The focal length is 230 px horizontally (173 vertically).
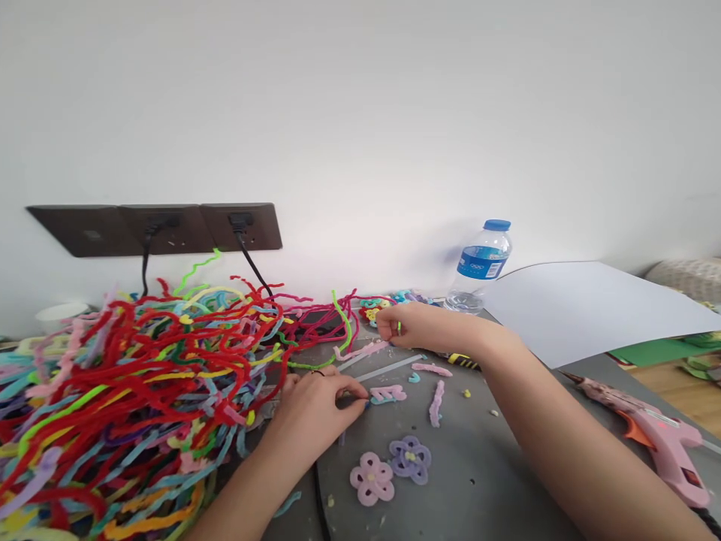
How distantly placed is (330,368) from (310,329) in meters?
0.082

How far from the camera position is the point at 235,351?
0.218 meters

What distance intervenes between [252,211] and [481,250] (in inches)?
12.72

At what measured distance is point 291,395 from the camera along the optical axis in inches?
9.42

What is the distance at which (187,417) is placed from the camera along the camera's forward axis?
18.4 centimetres

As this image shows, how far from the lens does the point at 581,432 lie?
17.6 cm

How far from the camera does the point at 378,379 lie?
1.030 feet

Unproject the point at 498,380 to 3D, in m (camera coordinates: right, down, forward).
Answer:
(0.109, 0.116, 0.192)

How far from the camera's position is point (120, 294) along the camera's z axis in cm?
27.3

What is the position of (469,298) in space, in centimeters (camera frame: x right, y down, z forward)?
(21.0, 7.3, 46.7)

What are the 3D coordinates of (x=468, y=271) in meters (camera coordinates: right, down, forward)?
(0.166, 0.002, 0.373)

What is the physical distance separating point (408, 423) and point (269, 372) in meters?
0.186

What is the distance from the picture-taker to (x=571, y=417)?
0.178m

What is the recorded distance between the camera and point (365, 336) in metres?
0.385

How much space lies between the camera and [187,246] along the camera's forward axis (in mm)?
297

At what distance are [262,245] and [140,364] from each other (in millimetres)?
206
